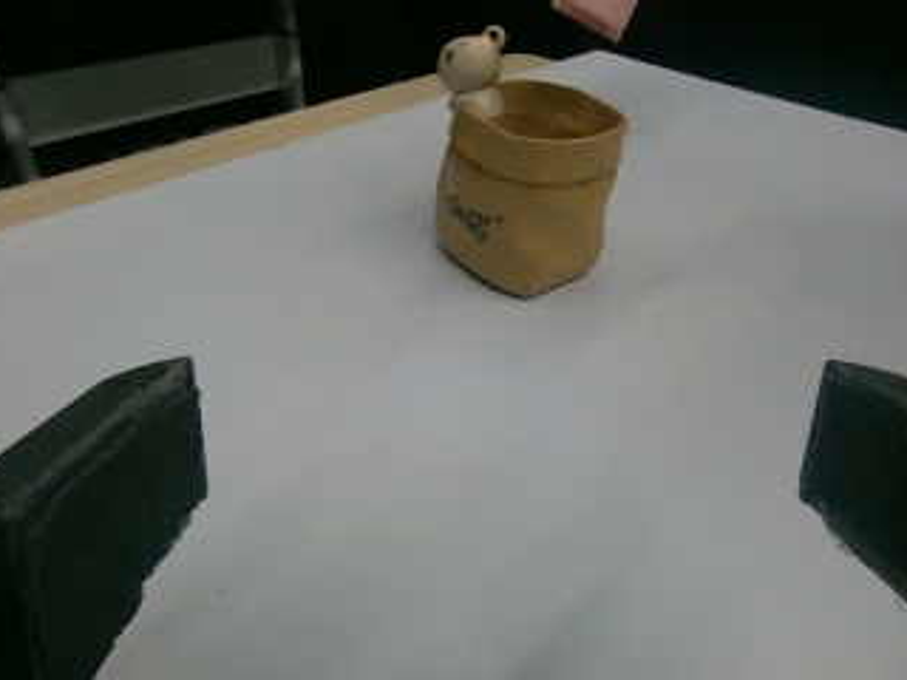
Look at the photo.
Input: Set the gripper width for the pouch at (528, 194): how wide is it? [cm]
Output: I'd say 7.8 cm.
